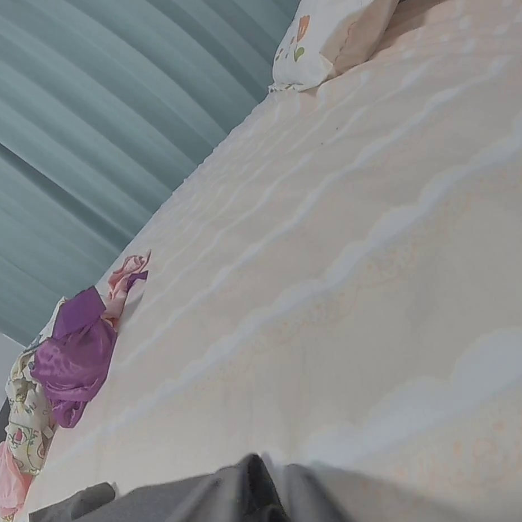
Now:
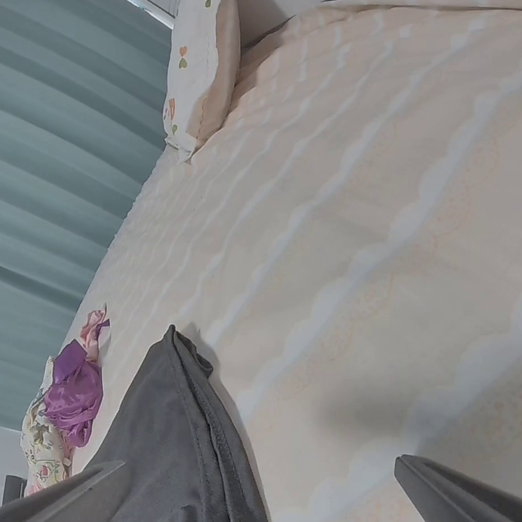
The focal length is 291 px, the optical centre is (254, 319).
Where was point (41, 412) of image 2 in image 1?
[31, 366]
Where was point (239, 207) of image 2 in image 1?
[447, 141]
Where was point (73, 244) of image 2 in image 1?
[137, 180]
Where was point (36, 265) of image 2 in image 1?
[93, 193]
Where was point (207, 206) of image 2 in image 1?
[352, 139]
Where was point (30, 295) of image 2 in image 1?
[80, 222]
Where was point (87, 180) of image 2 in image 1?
[170, 116]
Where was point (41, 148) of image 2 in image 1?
[129, 70]
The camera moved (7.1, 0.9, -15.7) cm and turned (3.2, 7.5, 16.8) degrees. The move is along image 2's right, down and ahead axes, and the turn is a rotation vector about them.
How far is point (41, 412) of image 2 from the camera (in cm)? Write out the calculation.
Match in image 1: (31, 366)
Lens distortion: too large to triangulate
Depth by eye ≈ 49.3 cm
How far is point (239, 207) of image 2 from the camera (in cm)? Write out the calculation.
Match in image 1: (447, 141)
Lens distortion: too large to triangulate
Depth by eye ≈ 29.4 cm
